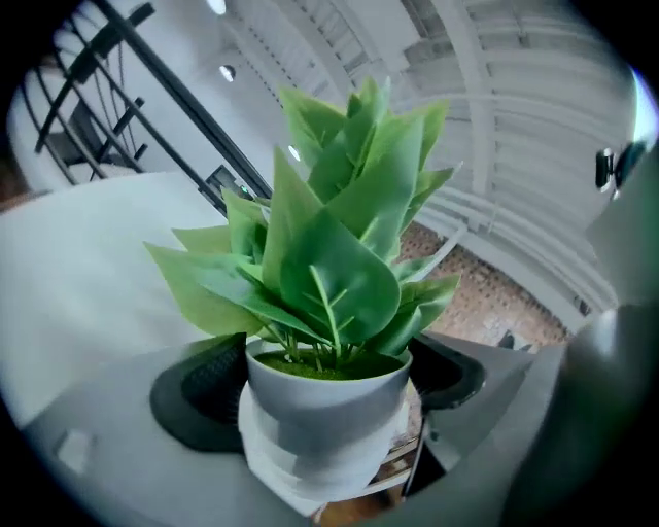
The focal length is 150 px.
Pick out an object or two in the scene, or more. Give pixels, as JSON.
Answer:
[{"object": "flower pot", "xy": [327, 402]}, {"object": "leaves", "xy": [340, 269]}]

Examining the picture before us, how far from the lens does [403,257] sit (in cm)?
197.4

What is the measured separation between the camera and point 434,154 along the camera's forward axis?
1.653m
